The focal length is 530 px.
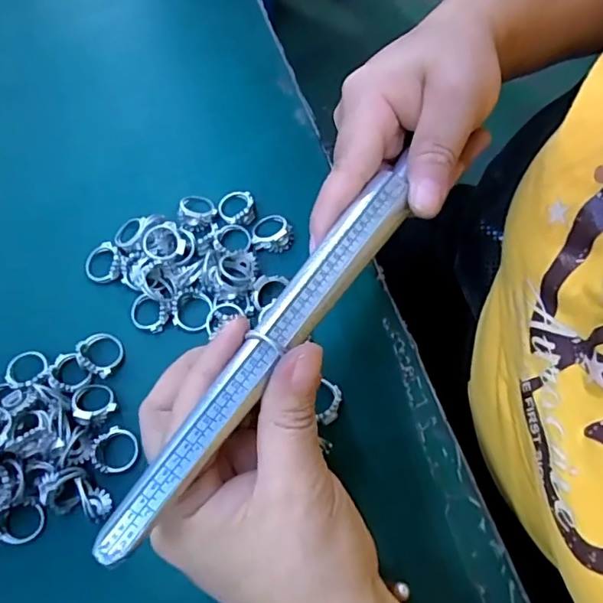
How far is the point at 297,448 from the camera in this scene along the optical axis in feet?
0.596

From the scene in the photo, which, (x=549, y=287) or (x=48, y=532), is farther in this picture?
(x=48, y=532)

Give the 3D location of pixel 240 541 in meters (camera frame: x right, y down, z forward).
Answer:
(-0.020, 0.079, 0.173)

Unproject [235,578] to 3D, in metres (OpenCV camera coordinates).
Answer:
(-0.022, 0.091, 0.173)

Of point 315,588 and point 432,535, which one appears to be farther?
point 432,535

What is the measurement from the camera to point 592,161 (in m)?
0.214

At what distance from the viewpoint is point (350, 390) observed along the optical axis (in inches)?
10.82

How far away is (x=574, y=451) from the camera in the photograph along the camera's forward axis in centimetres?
20.4

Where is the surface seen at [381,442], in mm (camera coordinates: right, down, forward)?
(40, 71, 266)

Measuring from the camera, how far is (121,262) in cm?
29.9

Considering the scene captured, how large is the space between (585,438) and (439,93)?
0.151m

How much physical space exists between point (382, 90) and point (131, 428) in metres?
0.204

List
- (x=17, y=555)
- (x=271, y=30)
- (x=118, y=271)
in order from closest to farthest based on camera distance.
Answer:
(x=17, y=555) → (x=118, y=271) → (x=271, y=30)

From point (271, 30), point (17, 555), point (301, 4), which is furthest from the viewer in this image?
point (301, 4)

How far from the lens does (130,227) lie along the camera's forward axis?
314mm

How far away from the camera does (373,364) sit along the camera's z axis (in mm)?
281

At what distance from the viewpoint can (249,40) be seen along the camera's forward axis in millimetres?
369

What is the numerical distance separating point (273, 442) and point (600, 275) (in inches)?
5.44

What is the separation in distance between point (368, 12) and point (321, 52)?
16.6 centimetres

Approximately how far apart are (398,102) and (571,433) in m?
0.155

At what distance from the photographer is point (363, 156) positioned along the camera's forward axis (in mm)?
229

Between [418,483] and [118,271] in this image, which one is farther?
[118,271]

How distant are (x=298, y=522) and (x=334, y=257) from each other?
0.099 m
